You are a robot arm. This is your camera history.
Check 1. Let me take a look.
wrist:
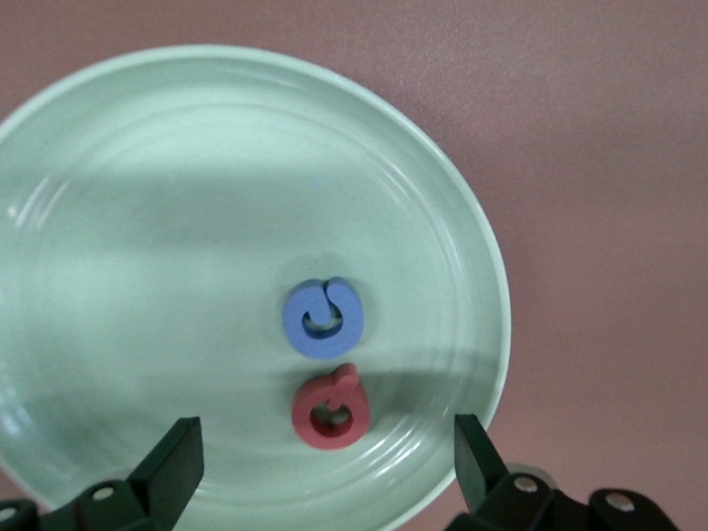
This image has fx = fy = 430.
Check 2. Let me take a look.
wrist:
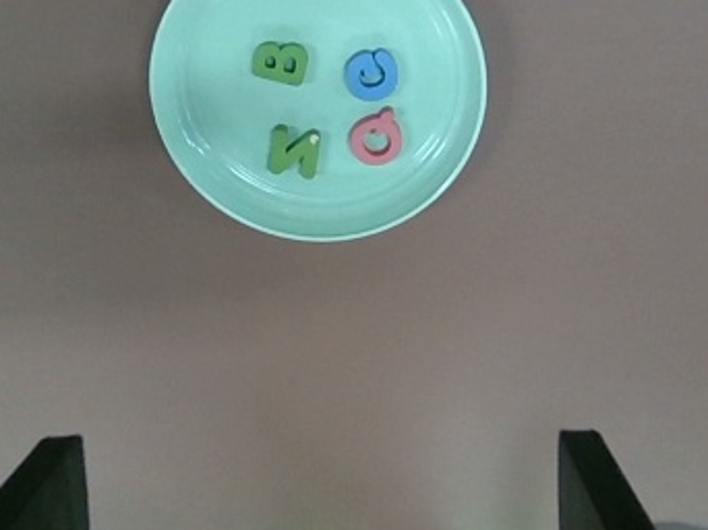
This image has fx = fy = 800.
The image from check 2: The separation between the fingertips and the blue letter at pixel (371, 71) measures 0.34 metres.
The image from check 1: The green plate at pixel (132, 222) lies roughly 0.11 metres from the fingertips.
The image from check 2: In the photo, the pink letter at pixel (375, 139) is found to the right of the gripper.
